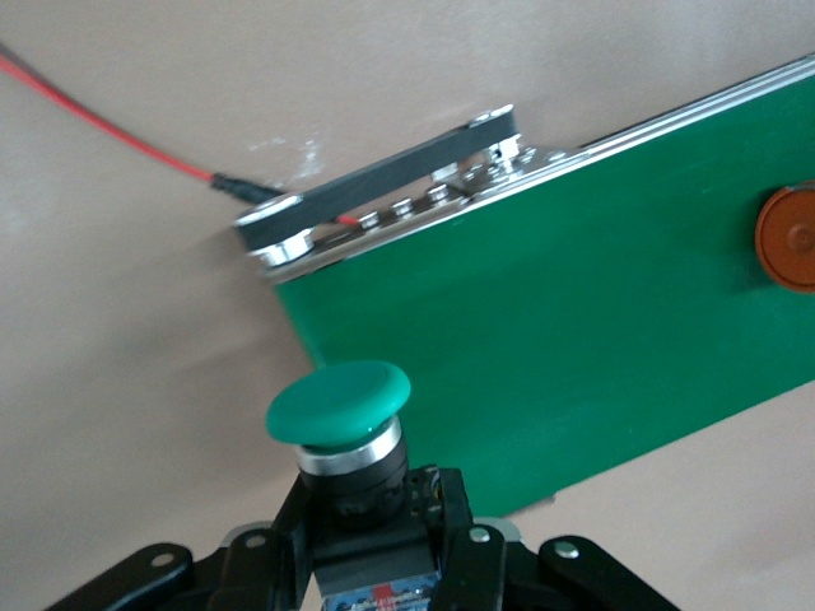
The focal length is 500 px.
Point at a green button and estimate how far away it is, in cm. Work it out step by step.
Pixel: (338, 404)
Edges: (266, 423), (409, 387)
Apparent size = √((409 − 266)² + (423 − 387)²) = 147 px
Actual size ≈ 4.0 cm
Distance = focal length × actual size / apparent size = 500 × 4.0 / 147 = 13.6 cm
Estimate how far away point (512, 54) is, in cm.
23.6
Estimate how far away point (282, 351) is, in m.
0.266
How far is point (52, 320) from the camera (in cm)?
23.8
